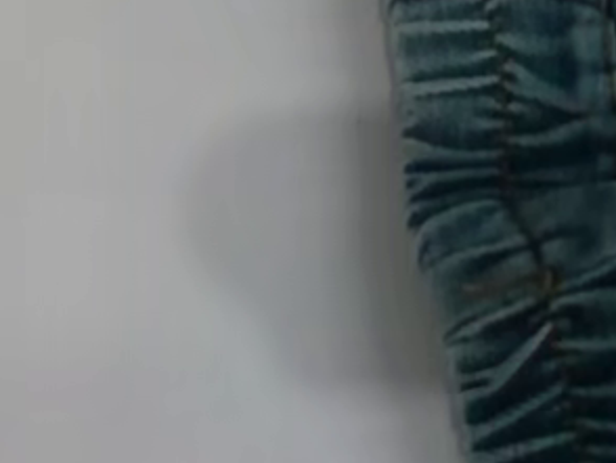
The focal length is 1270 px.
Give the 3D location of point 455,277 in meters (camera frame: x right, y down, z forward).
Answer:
(0.028, 0.009, 0.239)

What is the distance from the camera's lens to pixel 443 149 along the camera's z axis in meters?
0.25

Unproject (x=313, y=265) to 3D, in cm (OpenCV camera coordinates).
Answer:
(0.1, 0.6, 24.8)

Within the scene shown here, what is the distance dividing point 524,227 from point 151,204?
73mm

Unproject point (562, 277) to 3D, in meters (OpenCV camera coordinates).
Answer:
(0.048, 0.009, 0.236)

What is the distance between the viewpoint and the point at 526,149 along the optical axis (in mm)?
247

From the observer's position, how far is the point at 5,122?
26.0 centimetres

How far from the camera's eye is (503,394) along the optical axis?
232mm

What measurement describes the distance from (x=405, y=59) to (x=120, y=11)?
0.195 feet

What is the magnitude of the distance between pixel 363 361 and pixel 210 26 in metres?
0.08

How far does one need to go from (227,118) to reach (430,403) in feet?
0.23

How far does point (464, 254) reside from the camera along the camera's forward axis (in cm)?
24.1

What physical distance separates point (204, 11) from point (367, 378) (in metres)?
0.08

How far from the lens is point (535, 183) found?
0.24 metres

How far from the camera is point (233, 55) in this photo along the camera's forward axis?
0.26m

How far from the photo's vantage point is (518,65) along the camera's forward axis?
0.829 feet

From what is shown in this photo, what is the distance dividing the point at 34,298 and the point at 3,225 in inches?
0.64

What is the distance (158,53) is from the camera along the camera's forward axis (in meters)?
0.26
